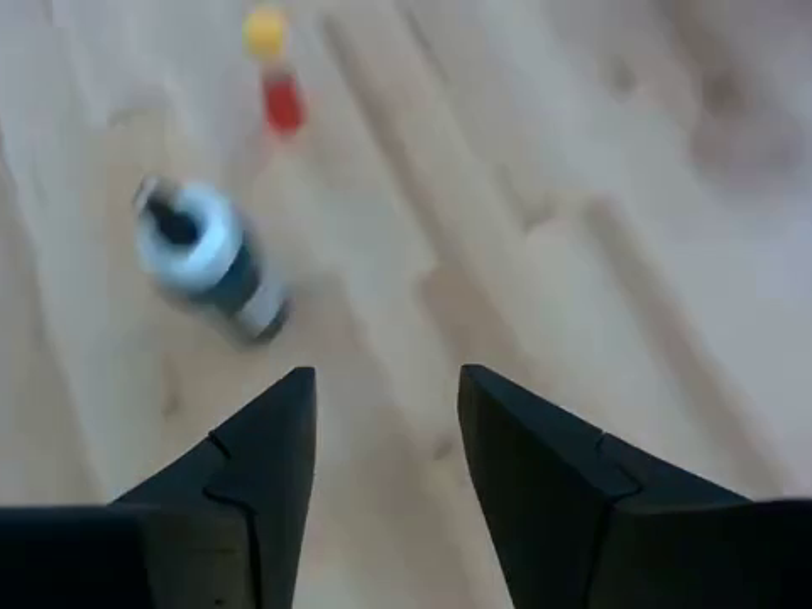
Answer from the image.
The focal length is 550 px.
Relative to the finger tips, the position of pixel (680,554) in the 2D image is lower.
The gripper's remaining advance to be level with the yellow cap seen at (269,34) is 15 cm.
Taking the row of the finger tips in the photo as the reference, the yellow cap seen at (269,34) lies above it.
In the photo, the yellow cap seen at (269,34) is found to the left of the gripper.
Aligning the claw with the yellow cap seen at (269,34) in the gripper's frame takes 4 cm to the left and 8 cm up.
